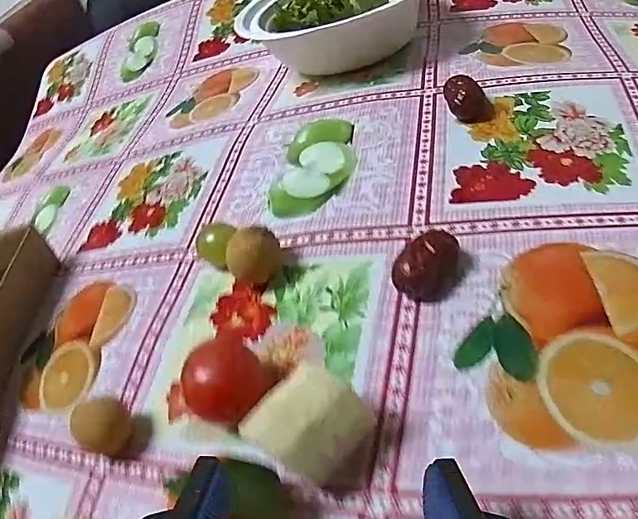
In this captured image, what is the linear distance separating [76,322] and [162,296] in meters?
0.061

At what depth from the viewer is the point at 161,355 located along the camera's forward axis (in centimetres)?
22.6

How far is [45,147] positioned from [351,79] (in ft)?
1.163

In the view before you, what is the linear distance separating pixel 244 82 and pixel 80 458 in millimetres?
320

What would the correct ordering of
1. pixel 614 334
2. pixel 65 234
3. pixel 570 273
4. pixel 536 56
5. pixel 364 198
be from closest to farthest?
pixel 614 334
pixel 570 273
pixel 364 198
pixel 536 56
pixel 65 234

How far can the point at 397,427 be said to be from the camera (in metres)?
0.163

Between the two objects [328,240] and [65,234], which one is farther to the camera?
[65,234]

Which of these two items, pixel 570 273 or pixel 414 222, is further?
pixel 414 222

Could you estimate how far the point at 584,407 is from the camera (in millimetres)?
144

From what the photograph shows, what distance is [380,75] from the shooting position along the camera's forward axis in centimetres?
33.6

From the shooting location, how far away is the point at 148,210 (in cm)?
32.0

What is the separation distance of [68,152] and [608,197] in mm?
457

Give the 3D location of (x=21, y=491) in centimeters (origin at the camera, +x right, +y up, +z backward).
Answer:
(-14.4, -10.5, -19.5)

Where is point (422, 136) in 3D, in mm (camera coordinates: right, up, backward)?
(56, 69, -272)

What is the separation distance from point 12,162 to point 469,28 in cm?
49.8

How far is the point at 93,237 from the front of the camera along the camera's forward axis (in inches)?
12.89

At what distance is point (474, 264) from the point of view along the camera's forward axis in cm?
20.1

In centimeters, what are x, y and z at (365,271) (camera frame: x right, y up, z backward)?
(2.0, -0.5, -21.9)

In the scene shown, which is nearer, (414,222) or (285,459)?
(285,459)

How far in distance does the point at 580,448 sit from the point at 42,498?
0.221m

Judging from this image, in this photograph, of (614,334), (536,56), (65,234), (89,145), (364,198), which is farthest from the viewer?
(89,145)

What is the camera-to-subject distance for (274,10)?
383 mm

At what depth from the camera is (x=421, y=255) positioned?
7.63 inches
